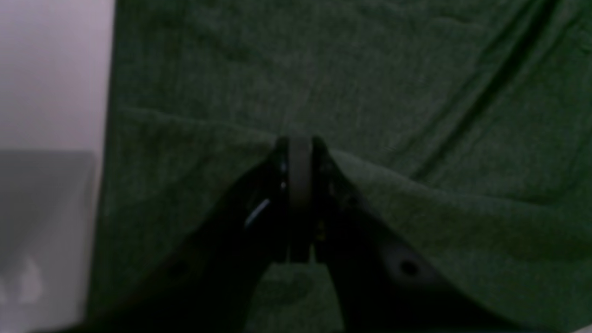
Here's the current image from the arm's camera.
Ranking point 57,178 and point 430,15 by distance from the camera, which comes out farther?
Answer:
Between point 57,178 and point 430,15, the object deeper in the scene is point 430,15.
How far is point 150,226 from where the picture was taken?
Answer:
From where the picture was taken, point 150,226 is about 12.3 cm away.
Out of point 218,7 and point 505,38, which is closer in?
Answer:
Of point 218,7 and point 505,38, the camera is closer to point 218,7.
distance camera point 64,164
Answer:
Point 64,164 sits 11.0 cm from the camera.
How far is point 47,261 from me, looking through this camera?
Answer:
The range from the camera to point 47,261 is 11.4 cm.
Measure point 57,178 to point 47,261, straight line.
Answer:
Measured point to point, point 57,178 and point 47,261 are 3.4 cm apart.
